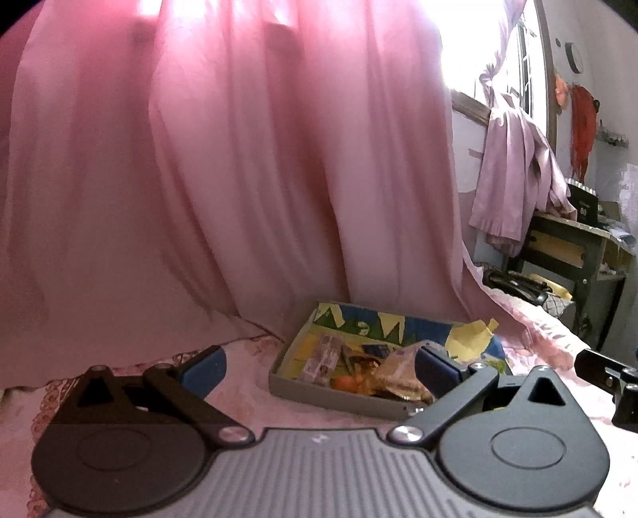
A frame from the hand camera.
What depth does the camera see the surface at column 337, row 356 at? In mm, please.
Around 418 millimetres.
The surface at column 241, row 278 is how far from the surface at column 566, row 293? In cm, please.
Roughly 85.5 centimetres in a straight line.
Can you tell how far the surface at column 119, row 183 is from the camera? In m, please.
That's 0.385 metres.
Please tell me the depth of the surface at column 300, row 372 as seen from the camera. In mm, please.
I'd say 378 millimetres.
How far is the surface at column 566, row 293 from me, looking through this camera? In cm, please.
It's about 62.8 centimetres away.
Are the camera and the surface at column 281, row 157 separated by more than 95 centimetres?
No.
